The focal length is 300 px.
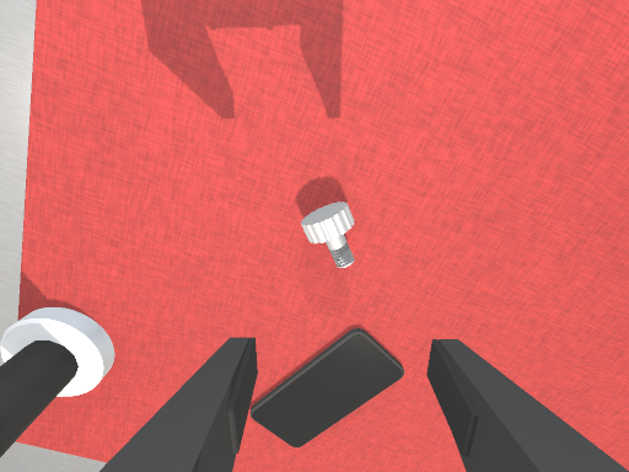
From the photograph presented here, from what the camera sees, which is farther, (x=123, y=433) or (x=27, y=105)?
(x=27, y=105)

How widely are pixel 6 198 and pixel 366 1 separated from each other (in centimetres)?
145.2

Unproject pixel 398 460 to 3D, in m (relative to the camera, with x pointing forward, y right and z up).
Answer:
(0.357, 0.098, -0.262)

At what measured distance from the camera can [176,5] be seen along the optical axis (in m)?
0.201

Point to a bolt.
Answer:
(331,228)

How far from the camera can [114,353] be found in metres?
0.299

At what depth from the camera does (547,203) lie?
0.250m

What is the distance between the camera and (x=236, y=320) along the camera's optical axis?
28.7cm

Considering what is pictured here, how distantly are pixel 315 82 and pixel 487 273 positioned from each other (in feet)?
0.711

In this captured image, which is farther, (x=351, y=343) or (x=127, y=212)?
(x=351, y=343)

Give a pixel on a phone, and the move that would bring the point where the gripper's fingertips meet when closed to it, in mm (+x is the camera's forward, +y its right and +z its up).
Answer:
[327, 389], offset (194, 3, -110)

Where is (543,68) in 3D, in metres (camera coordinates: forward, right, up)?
(0.216, 0.162, 0.119)

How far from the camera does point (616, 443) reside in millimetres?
350

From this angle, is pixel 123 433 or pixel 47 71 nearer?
pixel 47 71

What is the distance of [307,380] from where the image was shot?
30.2 cm

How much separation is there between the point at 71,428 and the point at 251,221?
12.51 inches

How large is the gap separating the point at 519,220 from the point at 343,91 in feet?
0.589

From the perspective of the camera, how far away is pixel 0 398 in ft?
0.710

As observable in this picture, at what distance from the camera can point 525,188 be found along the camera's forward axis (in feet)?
0.806
